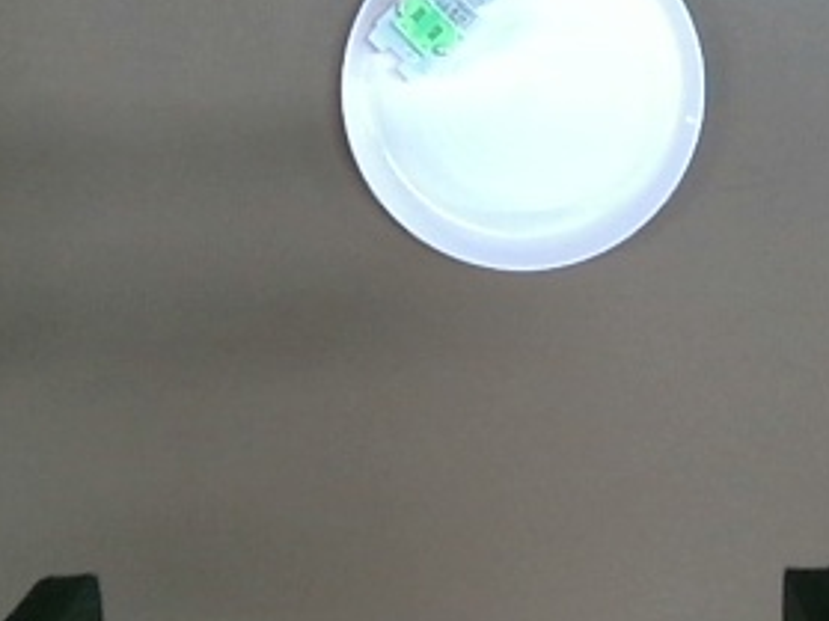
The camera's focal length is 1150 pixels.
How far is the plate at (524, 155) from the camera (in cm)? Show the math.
Physical size ≈ 18.5 cm
Opposite edges: (343, 89), (702, 89)
Size in pixels = 702 - 343 = 359 px
Distance = focal length * physical size / size in pixels = 1150 * 18.5 / 359 = 59.3 cm
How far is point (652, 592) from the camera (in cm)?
64.8
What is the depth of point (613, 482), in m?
0.637
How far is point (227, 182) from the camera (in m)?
0.607
